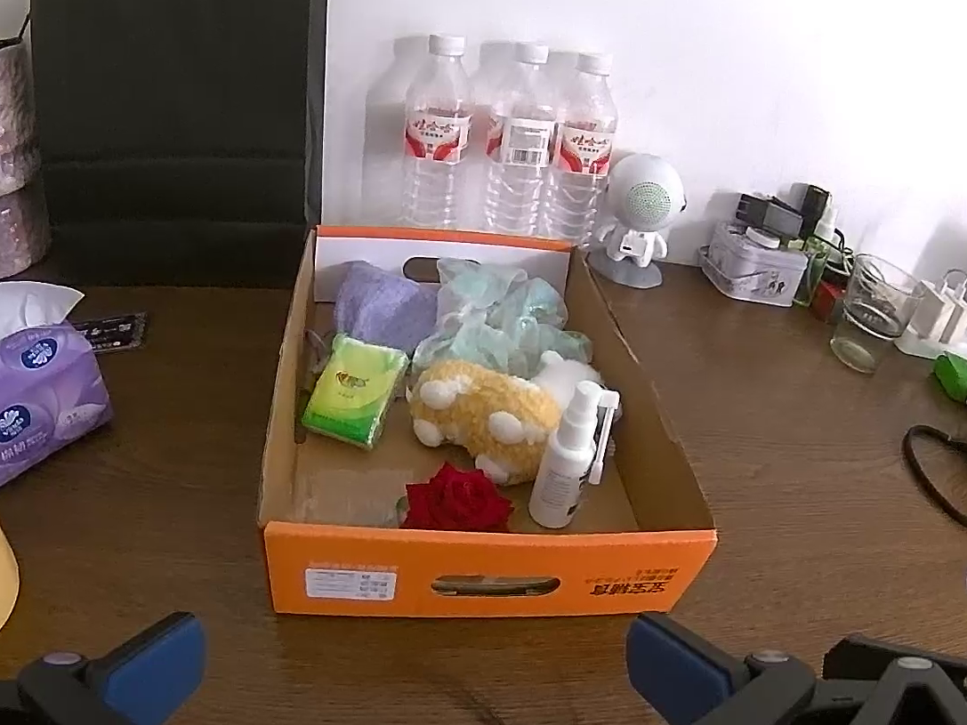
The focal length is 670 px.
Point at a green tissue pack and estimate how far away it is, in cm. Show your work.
Pixel: (360, 376)
Endpoints: (336, 437), (372, 345)
Apparent size = sqrt((372 - 336)^2 + (437 - 345)^2) = 99 px
Physical size ≈ 6.6 cm
Depth = focal length * physical size / apparent size = 670 * 6.6 / 99 = 44.7 cm
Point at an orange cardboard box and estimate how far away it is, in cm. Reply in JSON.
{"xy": [637, 541], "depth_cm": 30.9}
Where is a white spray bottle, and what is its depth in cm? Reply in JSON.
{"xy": [573, 453], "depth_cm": 36.3}
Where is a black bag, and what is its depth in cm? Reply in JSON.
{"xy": [178, 67], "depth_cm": 45.0}
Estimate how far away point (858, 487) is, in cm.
46.3
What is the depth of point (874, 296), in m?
0.551
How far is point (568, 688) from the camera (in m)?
0.326
